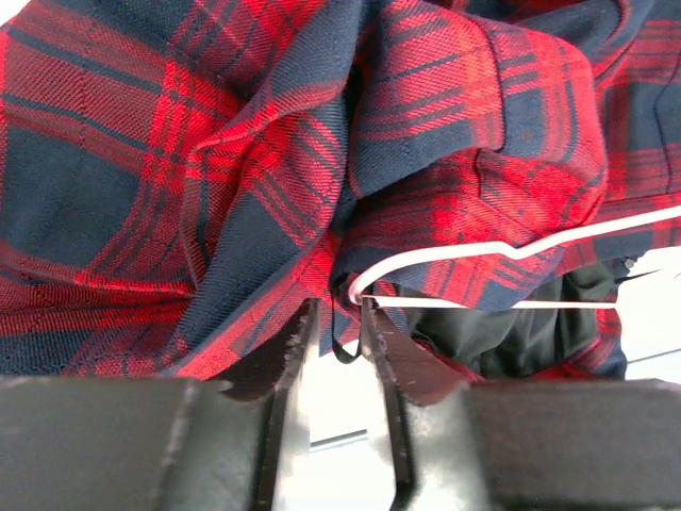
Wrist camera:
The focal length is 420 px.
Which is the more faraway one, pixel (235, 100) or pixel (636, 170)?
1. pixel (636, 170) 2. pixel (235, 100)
1
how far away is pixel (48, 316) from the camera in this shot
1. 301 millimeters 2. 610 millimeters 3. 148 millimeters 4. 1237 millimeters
3
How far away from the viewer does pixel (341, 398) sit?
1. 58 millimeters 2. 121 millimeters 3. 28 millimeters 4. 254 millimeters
4
